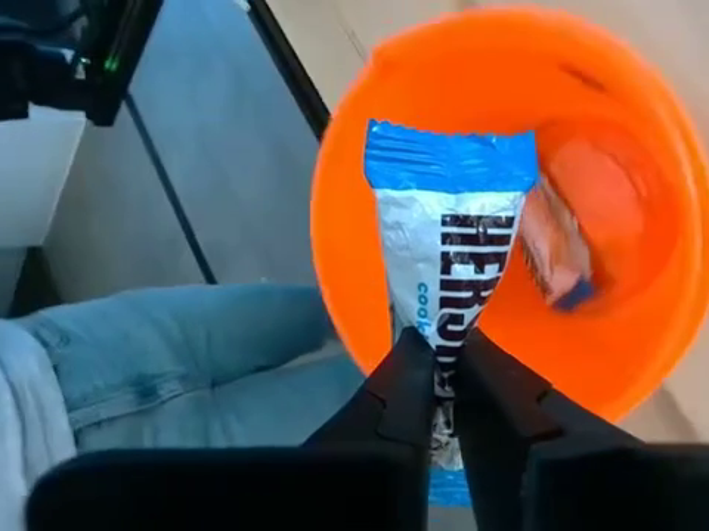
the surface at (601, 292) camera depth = 24 centimeters
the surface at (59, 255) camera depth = 311 centimeters
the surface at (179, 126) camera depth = 199 centimeters
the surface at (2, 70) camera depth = 50 centimeters
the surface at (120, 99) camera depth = 58 centimeters
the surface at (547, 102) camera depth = 20 centimeters
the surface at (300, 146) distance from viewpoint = 153 centimeters
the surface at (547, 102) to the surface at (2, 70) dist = 53 centimeters
